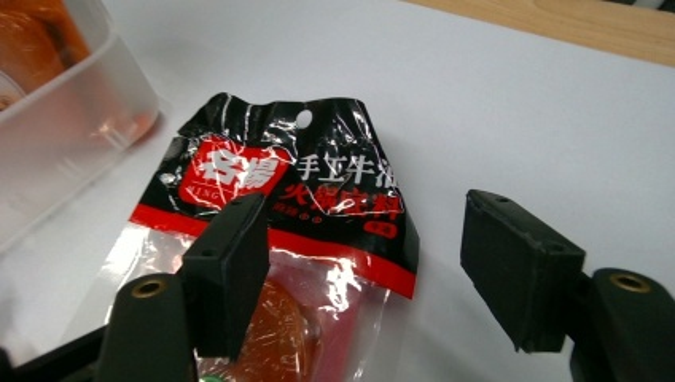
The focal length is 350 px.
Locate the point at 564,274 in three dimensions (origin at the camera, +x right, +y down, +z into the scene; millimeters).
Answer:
(42, 16, 64)

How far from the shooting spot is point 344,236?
115 millimetres

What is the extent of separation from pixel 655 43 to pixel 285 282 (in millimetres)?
216

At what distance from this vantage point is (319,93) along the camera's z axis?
0.617ft

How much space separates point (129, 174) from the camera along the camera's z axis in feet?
0.60

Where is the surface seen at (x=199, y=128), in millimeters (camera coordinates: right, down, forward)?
(-61, -28, 155)

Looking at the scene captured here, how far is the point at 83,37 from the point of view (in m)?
0.16

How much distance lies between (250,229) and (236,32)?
0.21 metres

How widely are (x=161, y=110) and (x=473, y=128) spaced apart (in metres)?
0.18

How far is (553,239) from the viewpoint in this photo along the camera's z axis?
67mm

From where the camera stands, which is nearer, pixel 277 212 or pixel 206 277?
pixel 206 277

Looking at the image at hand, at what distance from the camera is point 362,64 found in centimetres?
19.5

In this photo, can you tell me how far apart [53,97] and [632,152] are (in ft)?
0.78

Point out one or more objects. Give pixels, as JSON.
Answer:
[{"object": "black-and-red clear plastic sauce packet", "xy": [293, 239]}]

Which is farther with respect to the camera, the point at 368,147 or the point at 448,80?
the point at 448,80

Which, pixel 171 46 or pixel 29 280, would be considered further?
pixel 171 46

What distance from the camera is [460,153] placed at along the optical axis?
148mm

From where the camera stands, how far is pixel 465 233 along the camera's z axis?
0.09 metres
